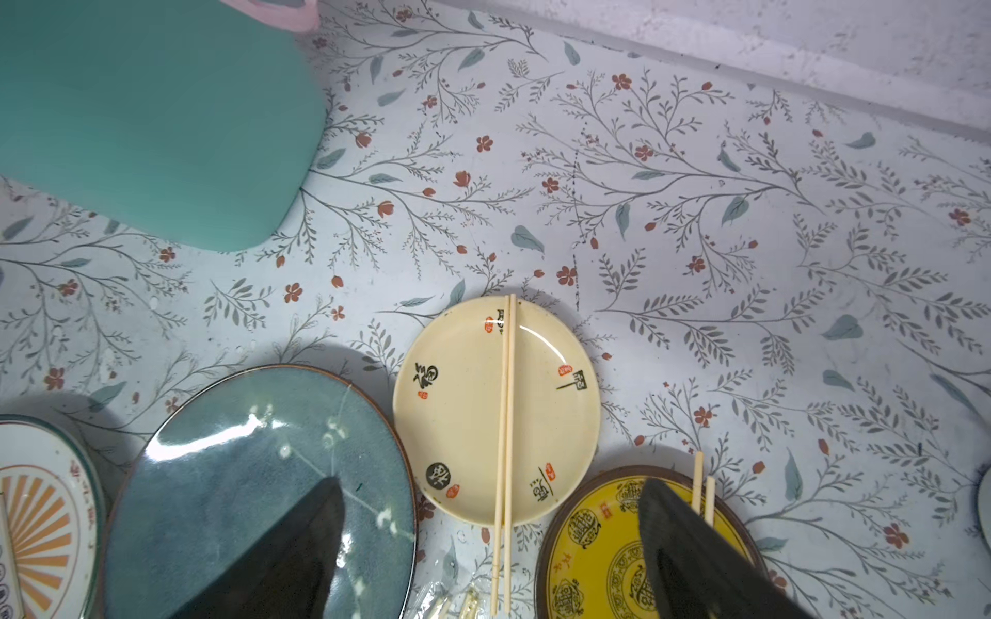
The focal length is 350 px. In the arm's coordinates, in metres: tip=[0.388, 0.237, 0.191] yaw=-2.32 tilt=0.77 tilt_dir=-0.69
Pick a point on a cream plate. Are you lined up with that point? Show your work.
Cream plate: pixel (445, 398)
Where the gripper would land if lowered straight down: (507, 451)
Offset right in the image ≈ -0.049 m
Offset up in the image ≈ 0.035 m
Image right, in the arm's axes = (cos(yaw), sin(yaw)) = (cos(-2.32), sin(-2.32)) = (-0.681, -0.732)
Image up, in the arm's axes = (-sin(yaw), cos(yaw)) = (0.732, -0.681)
Move = offset right × image right + offset up × image up = -0.049 × (-0.681, -0.732) + 0.035 × (0.732, -0.681) = (0.059, 0.012) m
Goal = tip + move = (0.388, 0.237) + (0.059, 0.012) = (0.447, 0.249) m
Length of the move = √(0.059² + 0.012²) = 0.060 m
Lined up (within 0.02 m)? 0.060 ≥ 0.02, so no
